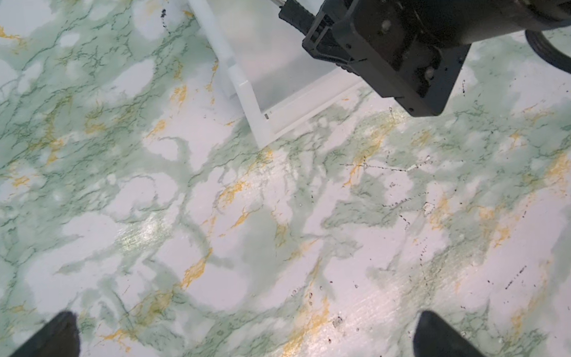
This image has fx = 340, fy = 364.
Find which of pixel [359, 319] and pixel [538, 4] lies farther from the camera. Answer: That would be pixel [359, 319].
From this vantage point, how far off is pixel [64, 252]? Answer: About 27.2 cm.
What distance separates pixel [544, 348] from the camera? Answer: 35.1 cm, roughly.
Does pixel [114, 193] appear deeper in the image than pixel [454, 323]? Write 1 for yes and 0 for no. Answer: 0
Measure how far pixel [64, 252] and pixel [454, 323] are from each other. Answer: Roughly 33.4 cm.
